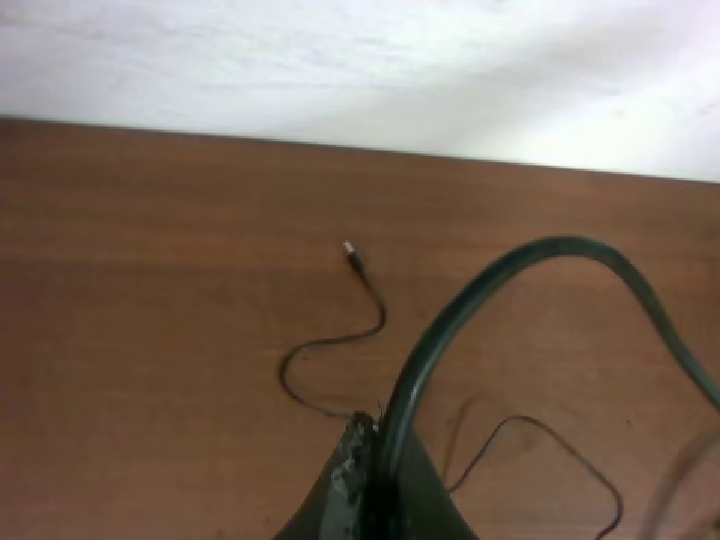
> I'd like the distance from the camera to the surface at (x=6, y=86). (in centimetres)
Roughly 47.7 centimetres from the viewpoint.
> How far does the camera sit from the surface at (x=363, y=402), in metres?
Roughly 0.444 metres.
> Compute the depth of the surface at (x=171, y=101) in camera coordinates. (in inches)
Close to 19.3 inches.
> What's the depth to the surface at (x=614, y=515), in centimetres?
Estimated at 42.9 centimetres.
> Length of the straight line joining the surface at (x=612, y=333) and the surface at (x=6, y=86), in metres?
roughly 0.647 metres
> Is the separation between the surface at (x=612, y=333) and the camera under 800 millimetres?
yep
